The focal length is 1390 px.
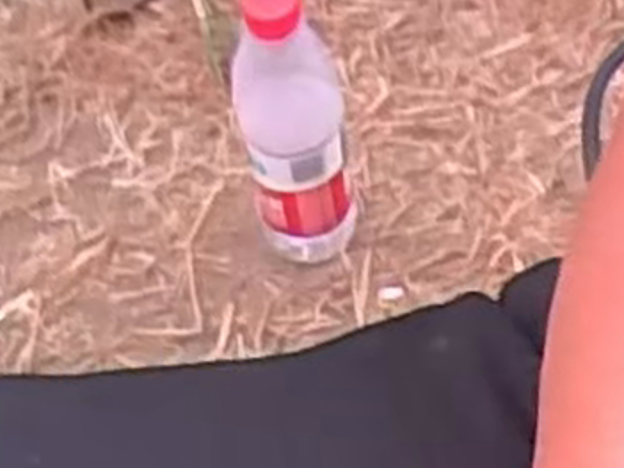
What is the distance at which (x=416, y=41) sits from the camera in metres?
1.027

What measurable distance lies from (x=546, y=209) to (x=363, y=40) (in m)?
0.200

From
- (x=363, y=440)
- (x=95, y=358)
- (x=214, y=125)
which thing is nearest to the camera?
(x=363, y=440)

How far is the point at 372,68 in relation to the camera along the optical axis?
1.016 metres

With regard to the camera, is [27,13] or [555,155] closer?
[555,155]

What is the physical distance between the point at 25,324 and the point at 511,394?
644mm

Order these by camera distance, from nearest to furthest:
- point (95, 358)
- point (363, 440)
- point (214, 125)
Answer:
1. point (363, 440)
2. point (95, 358)
3. point (214, 125)

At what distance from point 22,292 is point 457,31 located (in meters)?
0.366

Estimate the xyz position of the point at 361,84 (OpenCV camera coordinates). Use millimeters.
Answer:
(36, -108, 1008)

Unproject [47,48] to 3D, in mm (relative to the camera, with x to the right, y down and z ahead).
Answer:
(-200, -140, 1073)

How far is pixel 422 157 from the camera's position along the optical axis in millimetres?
972

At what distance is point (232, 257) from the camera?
0.947 metres

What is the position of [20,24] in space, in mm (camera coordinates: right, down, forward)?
(-225, -162, 1098)

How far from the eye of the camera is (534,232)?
0.923 meters

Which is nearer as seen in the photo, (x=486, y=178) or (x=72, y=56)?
(x=486, y=178)

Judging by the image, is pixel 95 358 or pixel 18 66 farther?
pixel 18 66

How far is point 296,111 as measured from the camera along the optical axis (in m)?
0.849

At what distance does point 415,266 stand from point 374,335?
55.1cm

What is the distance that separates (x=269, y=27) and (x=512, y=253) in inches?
9.50

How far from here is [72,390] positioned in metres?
0.363

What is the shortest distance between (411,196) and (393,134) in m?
0.054

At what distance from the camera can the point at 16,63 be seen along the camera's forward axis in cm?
107.4

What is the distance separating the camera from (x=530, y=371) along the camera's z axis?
0.354 m
